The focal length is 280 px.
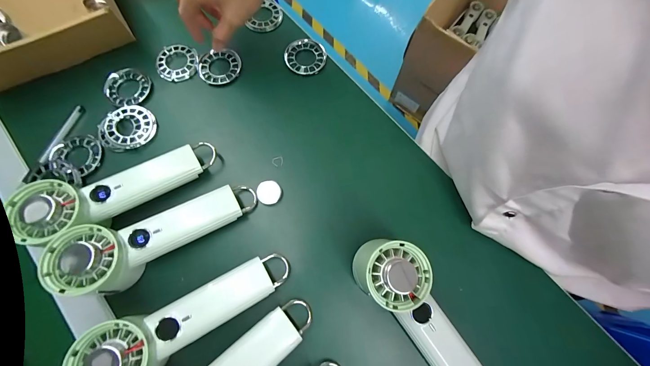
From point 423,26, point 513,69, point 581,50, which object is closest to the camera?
point 581,50

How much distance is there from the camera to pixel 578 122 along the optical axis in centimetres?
18.1

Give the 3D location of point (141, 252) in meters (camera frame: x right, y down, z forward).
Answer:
(-0.184, 0.070, 0.276)

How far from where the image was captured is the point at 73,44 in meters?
0.35

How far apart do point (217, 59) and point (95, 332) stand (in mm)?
343

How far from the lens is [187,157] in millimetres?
329

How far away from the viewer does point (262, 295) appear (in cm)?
28.9

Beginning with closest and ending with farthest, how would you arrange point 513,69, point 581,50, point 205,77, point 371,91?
point 581,50 < point 513,69 < point 205,77 < point 371,91

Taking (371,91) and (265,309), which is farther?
(371,91)

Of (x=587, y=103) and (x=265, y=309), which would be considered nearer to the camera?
(x=587, y=103)

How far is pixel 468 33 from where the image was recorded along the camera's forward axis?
1.21 m

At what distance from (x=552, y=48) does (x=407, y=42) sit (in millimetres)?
828

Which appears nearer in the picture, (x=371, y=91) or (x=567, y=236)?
(x=567, y=236)

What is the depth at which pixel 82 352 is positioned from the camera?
0.765 feet

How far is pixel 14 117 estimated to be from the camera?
37.4 cm

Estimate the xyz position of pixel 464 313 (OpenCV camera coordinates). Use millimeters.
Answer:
(173, 162, 342)

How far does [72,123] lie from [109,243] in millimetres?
193

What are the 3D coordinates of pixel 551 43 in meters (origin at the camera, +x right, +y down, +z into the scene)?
(0.145, -0.089, 0.176)

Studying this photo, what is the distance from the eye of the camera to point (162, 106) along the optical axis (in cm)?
36.8

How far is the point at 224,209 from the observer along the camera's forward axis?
31.1cm

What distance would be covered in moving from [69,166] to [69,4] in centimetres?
24.3

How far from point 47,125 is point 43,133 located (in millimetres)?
13

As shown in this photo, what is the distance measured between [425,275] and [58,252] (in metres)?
0.34
